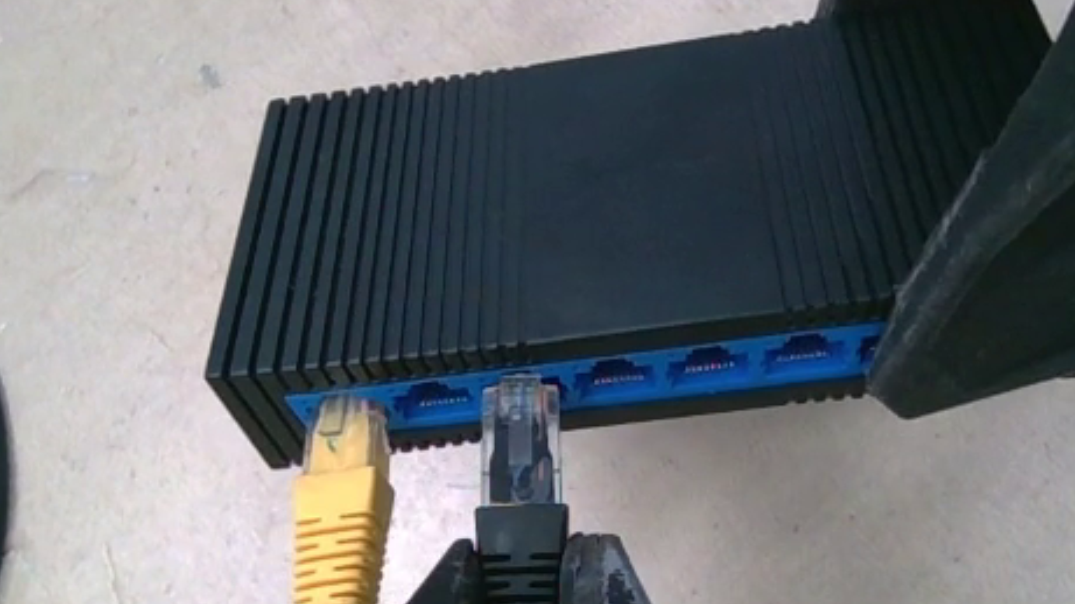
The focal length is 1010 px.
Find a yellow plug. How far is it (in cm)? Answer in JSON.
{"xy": [343, 495], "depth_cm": 14.8}
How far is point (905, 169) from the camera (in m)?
0.156
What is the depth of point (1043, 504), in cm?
23.1
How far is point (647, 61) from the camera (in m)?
0.177
